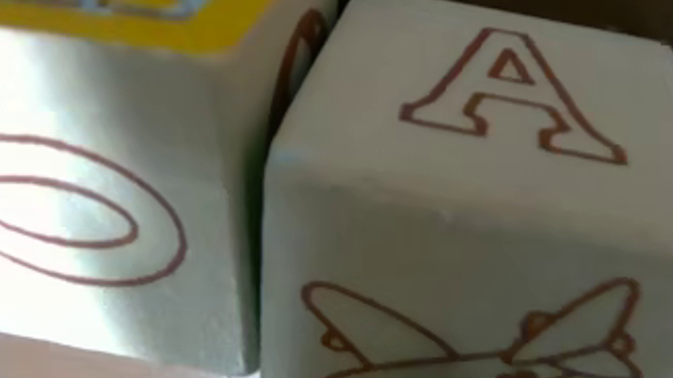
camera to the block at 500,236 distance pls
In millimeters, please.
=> 41 mm.
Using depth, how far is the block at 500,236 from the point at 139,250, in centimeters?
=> 2.6 cm.
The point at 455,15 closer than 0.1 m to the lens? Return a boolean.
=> True
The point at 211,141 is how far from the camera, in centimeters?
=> 4.4 cm.
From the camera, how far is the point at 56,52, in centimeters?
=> 4.2 cm.
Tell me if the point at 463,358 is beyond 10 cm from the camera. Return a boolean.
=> False
